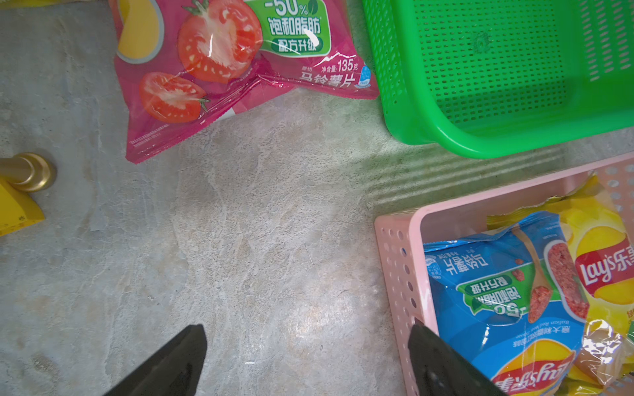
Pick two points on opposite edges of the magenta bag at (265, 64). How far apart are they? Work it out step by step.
True span ≈ 16.3 cm
Opposite edges: (119, 82), (356, 53)
Apparent span = √((356 - 119)² + (82 - 53)²) = 239 px
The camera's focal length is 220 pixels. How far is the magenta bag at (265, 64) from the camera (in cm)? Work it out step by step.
Distance from the camera = focal length · true span / apparent span = 220 · 16.3 / 239 = 15.0 cm
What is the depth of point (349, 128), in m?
0.247
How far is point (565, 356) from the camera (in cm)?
19.4
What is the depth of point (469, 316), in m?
0.188
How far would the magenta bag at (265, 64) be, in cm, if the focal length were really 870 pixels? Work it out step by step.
Distance from the camera = focal length · true span / apparent span = 870 · 16.3 / 239 = 59.3 cm
